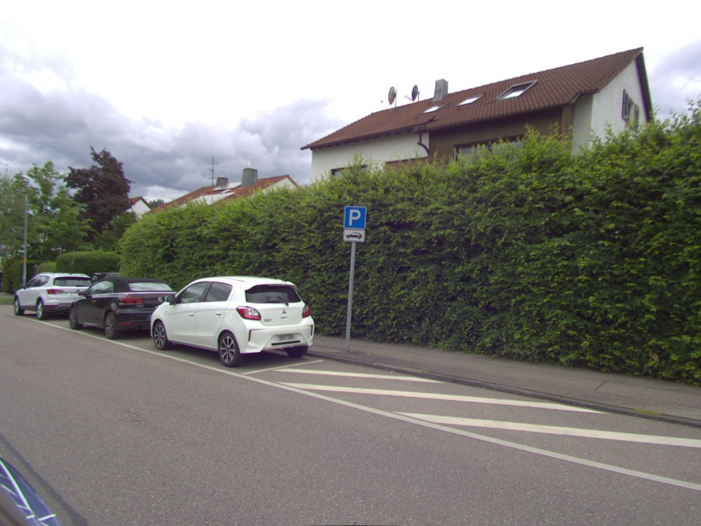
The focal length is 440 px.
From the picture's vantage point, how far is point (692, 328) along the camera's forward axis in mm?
6197

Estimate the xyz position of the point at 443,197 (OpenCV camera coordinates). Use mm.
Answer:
(1972, -1354, 9222)

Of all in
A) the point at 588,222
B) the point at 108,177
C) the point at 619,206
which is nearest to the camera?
the point at 619,206

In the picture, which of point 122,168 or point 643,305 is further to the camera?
point 122,168

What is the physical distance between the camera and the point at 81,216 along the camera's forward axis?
4163cm

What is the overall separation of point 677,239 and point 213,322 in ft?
23.9

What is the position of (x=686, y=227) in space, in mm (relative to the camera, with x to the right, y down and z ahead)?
(4837, -498, 6206)

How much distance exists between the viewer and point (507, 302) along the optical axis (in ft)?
26.2

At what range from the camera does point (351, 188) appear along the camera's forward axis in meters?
10.8

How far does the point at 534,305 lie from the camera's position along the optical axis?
294 inches

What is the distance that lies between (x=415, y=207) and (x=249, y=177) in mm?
29868

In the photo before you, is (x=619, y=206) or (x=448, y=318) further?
(x=448, y=318)

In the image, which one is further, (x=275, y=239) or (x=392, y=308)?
(x=275, y=239)

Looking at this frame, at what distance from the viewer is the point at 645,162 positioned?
7.16m

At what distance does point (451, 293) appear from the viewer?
8718mm

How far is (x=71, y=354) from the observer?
28.5ft

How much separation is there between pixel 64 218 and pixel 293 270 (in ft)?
106

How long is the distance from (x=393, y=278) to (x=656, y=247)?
193 inches

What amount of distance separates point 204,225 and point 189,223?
35.5 inches

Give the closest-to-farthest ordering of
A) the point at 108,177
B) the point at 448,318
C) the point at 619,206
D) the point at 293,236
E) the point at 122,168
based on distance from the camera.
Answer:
the point at 619,206
the point at 448,318
the point at 293,236
the point at 108,177
the point at 122,168

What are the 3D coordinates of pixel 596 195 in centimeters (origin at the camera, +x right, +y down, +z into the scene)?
(426, -114, 749)

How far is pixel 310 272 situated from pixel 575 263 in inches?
235

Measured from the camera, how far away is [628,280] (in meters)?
6.65
